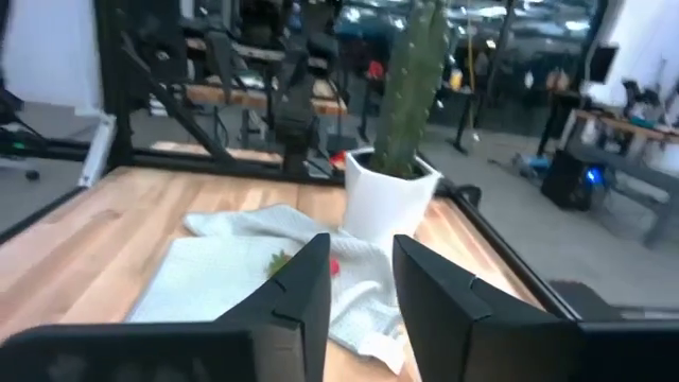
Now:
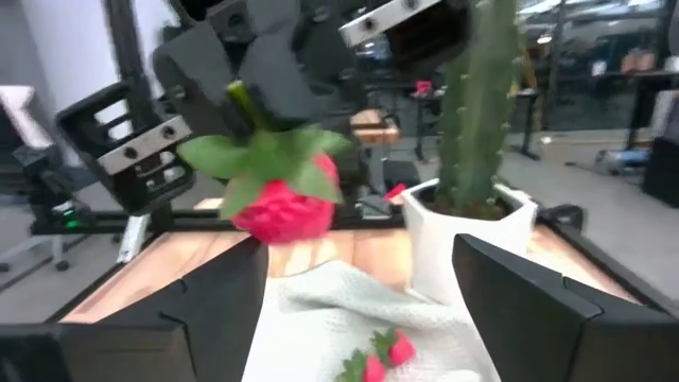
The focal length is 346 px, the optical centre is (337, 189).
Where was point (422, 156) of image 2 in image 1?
[364, 135]
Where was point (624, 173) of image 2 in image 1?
[530, 175]
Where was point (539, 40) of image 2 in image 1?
[488, 44]
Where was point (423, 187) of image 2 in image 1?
[362, 152]
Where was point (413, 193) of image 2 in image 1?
[353, 155]
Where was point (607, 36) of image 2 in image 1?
[542, 52]
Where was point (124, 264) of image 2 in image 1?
[86, 188]
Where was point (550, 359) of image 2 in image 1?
on the gripper
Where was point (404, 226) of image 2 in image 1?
[343, 183]
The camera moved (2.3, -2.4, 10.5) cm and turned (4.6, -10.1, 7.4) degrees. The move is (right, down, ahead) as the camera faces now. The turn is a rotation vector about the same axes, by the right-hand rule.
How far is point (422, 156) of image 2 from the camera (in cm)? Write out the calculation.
Same point in image 1: (364, 135)
Lens distortion: small
Without the rotation = (364, 135) rotated by (-4.6, 10.1, -7.4) degrees = (421, 155)
Parallax in x = 421 - 422 = -1 px, too small to triangulate
Depth by eye ≈ 433.1 cm
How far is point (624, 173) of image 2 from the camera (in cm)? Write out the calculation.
Same point in image 1: (530, 175)
Lens distortion: small
Without the rotation = (530, 175) rotated by (-4.6, 10.1, -7.4) degrees = (617, 171)
Parallax in x = 617 - 624 = -7 px, too small to triangulate
Depth by eye ≈ 328.3 cm
